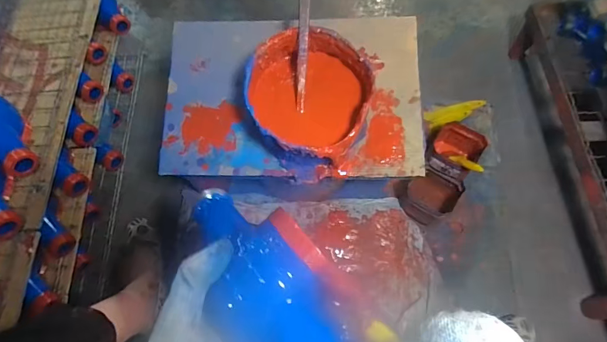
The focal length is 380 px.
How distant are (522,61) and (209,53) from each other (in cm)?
69.3

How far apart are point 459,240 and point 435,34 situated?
496mm

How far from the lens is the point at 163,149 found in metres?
0.536

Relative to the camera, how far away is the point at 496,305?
66.6 centimetres

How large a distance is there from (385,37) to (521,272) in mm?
497

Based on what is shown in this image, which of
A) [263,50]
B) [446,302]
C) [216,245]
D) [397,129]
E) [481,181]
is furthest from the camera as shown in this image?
[481,181]

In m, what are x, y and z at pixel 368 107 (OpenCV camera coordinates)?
(0.095, -0.091, 0.544)

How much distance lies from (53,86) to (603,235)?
942 mm

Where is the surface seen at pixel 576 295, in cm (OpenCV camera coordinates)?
(48.9, 22.3, 67.4)

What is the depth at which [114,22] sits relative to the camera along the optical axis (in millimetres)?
741

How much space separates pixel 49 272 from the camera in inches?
24.34

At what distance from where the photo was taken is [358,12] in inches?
37.60

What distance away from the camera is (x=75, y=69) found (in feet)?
2.136

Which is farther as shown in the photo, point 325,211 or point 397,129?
point 325,211

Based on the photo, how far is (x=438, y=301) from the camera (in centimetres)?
65.7

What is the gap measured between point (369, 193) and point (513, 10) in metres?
0.605

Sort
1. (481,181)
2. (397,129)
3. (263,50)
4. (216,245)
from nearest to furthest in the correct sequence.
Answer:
(216,245)
(263,50)
(397,129)
(481,181)

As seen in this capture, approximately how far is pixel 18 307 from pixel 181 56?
42.1 centimetres

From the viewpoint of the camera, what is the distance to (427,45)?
88.7 cm

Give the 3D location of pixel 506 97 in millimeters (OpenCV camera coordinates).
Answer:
(444, -161, 821)

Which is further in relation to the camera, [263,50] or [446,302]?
[446,302]

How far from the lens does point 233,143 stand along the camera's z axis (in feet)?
1.788
